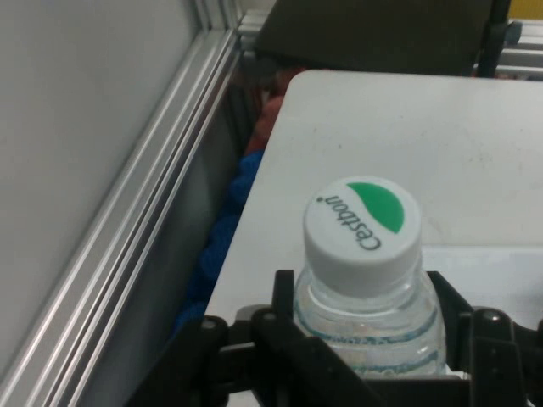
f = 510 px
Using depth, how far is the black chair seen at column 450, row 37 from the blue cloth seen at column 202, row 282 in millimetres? about 499mm
